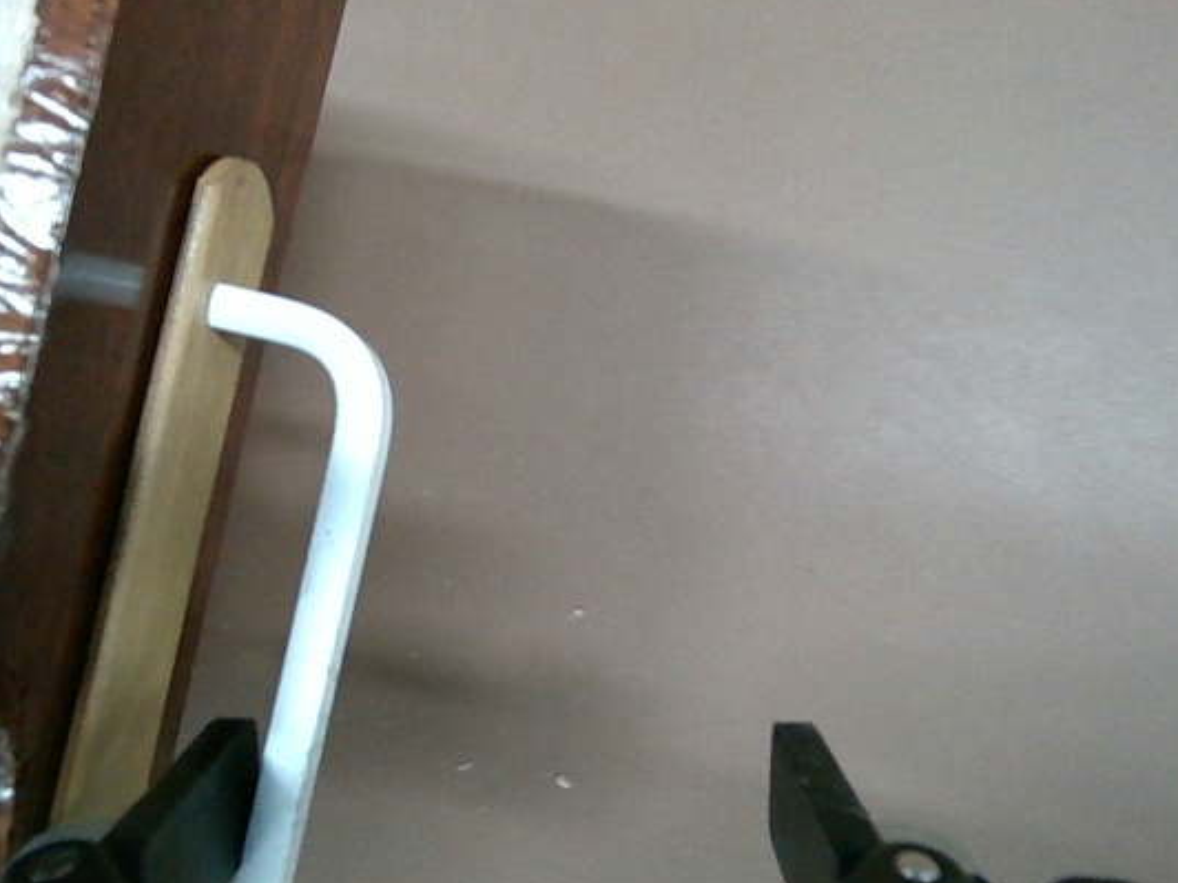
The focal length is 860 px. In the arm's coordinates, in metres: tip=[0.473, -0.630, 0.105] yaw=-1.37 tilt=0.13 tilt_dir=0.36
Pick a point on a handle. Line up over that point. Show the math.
Handle: pixel (335, 565)
Spot straight below the gripper: (548, 649)
Gap right in the picture: about -0.025 m
Gap up in the picture: about 0.042 m
Picture right, in the arm's axes = (cos(yaw), sin(yaw)) = (cos(-1.37), sin(-1.37)) = (0.199, -0.980)
Picture up, in the arm's axes = (-sin(yaw), cos(yaw)) = (0.980, 0.199)
Move = gap right * picture right + gap up * picture up = -0.025 * (0.199, -0.980) + 0.042 * (0.980, 0.199) = (0.036, 0.033) m
New position = tip + move = (0.473, -0.630) + (0.036, 0.033) = (0.509, -0.597) m
Length of the move = sqrt(0.036^2 + 0.033^2) = 0.049 m
Lined up before the move (within 0.02 m)? 0.049 >= 0.02, so no
